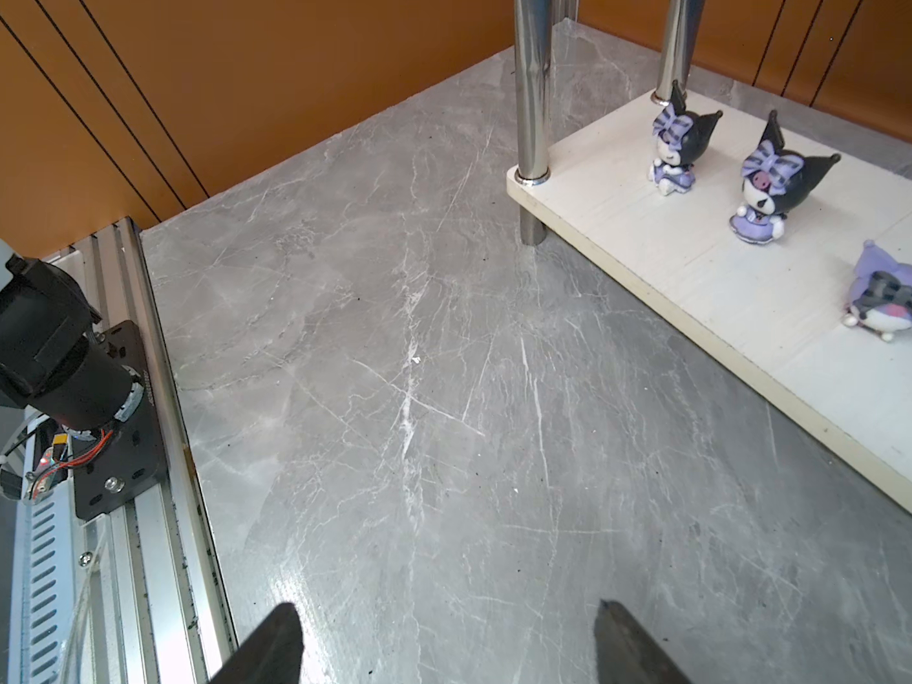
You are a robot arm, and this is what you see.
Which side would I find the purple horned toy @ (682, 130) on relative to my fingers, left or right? right
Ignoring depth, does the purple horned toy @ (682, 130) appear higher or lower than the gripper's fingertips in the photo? higher
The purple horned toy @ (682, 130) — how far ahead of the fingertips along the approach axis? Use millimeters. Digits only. 279
